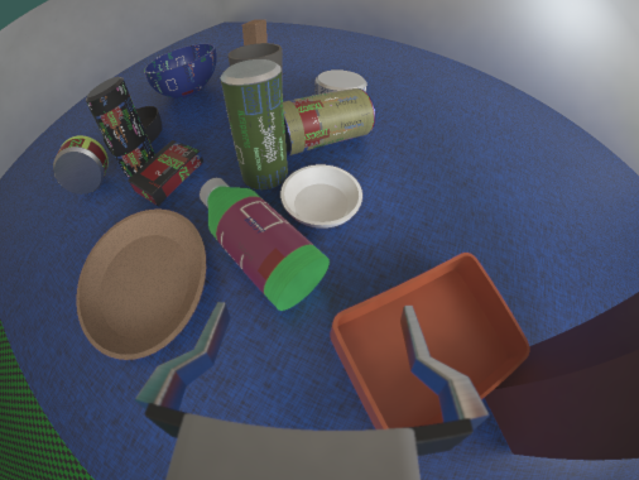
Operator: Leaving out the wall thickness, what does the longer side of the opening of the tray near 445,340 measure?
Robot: ~0.14 meters
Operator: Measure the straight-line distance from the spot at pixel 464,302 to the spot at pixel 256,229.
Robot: ~0.20 meters
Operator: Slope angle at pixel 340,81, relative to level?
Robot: ~1 deg
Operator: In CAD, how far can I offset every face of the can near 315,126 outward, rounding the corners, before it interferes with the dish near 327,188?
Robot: ~0.03 meters
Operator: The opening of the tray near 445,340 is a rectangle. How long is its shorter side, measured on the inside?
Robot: ~0.11 meters
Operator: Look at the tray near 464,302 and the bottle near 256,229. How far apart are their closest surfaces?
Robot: ~0.04 meters
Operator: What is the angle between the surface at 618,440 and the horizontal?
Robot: ~90 deg
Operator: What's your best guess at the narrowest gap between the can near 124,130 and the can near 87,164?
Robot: ~0.02 meters
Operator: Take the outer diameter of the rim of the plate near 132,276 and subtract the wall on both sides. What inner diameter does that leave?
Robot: ~0.15 meters
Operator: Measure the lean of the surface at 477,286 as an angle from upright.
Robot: ~0 deg
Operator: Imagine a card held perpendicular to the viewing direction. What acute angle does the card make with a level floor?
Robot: ~33 deg
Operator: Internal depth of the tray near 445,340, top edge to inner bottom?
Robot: ~0.03 meters
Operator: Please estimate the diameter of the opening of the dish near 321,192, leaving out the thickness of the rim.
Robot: ~0.07 meters
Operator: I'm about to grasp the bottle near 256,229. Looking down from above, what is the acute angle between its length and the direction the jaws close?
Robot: ~44 deg
